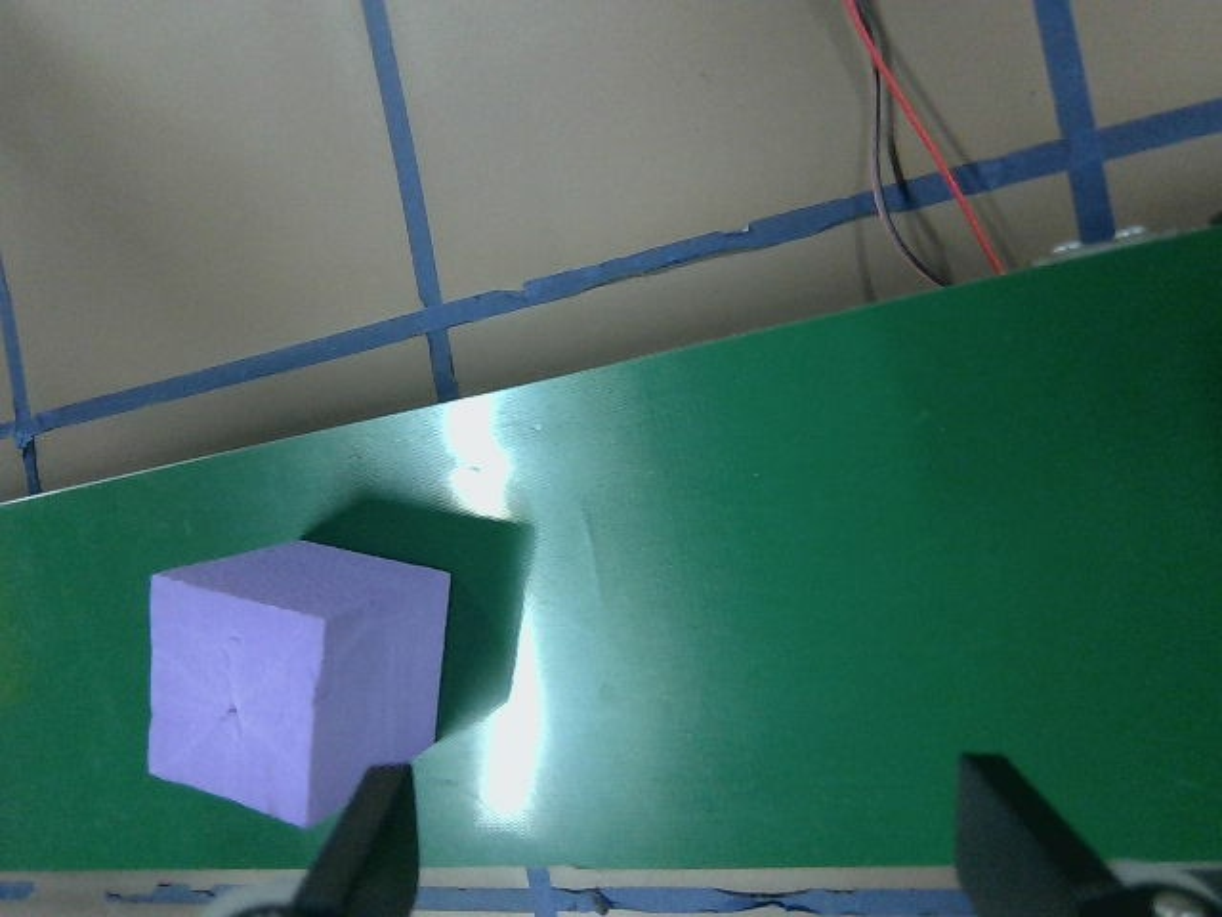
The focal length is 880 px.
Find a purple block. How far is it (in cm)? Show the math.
Position in the image: (298, 648)
Endpoints: (152, 669), (435, 697)
Size in pixels = √((435 − 152)² + (697 − 669)²) = 284 px
Physical size ≈ 8.1 cm
Distance = focal length × physical size ÷ size in pixels = 880 × 8.1 ÷ 284 = 25.1 cm
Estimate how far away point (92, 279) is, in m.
0.43
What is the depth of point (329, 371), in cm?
38.1
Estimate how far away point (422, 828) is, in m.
0.28
